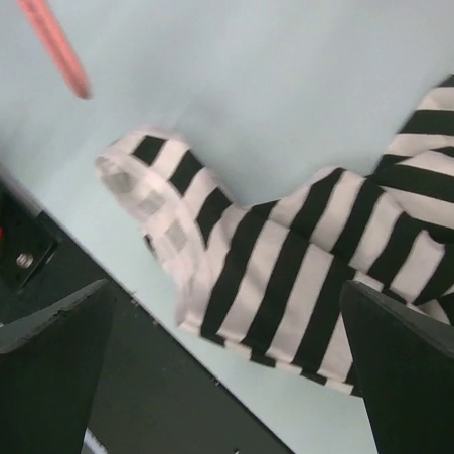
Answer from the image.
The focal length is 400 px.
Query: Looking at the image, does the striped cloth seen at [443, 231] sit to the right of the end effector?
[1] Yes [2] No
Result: [1]
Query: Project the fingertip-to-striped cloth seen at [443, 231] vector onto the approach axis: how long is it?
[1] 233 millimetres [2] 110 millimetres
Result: [2]
